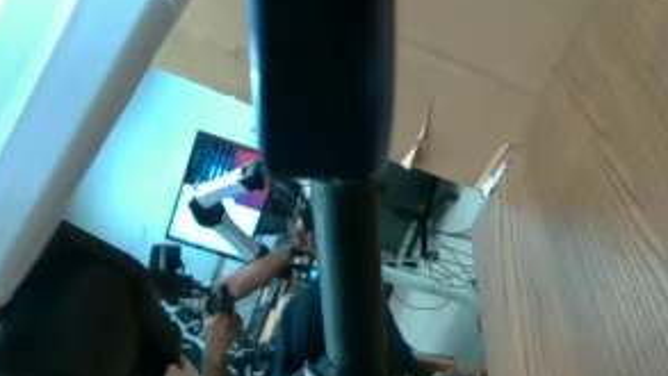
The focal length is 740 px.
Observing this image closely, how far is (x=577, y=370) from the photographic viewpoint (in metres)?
0.563

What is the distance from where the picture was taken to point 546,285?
0.665m

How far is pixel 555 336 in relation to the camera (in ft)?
2.022

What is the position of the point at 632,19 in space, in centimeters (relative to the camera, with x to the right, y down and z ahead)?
(28.1, -15.8, 67.1)

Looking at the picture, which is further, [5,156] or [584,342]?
[584,342]

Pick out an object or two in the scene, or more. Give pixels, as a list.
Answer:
- connector [347,279]

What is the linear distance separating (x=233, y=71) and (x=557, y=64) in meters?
0.368

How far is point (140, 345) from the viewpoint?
0.353 meters

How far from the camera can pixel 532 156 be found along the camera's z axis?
0.801 m

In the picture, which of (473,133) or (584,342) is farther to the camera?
(473,133)

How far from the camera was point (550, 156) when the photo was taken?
0.752 metres

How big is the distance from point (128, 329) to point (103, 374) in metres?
0.033

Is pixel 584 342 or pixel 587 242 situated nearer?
pixel 584 342

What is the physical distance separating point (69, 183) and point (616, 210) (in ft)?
1.491

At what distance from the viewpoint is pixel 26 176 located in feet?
0.844

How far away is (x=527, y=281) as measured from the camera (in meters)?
0.702

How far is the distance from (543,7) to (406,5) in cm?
14.9

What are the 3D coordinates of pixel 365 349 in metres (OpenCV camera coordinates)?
(0.004, 0.018, 0.082)
